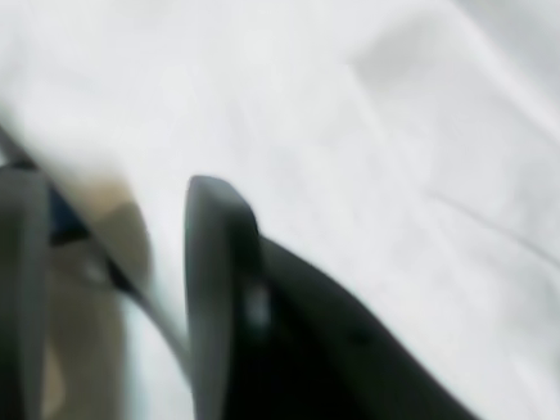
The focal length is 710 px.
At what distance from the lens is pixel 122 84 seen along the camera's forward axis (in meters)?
0.149

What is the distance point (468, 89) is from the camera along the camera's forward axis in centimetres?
17.7

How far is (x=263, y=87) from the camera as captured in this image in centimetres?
16.0

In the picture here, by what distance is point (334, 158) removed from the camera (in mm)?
167

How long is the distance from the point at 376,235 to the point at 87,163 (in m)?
0.068

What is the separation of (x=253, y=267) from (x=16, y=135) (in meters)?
0.076

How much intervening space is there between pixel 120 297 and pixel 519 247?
9.5cm

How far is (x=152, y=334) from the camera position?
0.156m

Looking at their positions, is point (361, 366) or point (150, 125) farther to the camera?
point (150, 125)

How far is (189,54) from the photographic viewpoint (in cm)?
15.4

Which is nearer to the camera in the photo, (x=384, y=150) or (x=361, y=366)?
(x=361, y=366)

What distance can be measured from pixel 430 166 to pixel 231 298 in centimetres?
9.6

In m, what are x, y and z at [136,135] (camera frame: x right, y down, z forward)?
(-0.031, -0.016, 0.150)

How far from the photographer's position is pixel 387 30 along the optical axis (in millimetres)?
169

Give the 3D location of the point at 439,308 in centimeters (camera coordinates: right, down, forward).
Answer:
(3.6, 2.4, 17.6)

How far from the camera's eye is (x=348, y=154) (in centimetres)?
16.7

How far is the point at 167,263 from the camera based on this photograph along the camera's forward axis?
0.153 metres

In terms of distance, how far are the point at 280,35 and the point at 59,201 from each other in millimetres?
59

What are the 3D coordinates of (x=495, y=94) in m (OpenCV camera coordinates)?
(0.046, -0.025, 0.179)
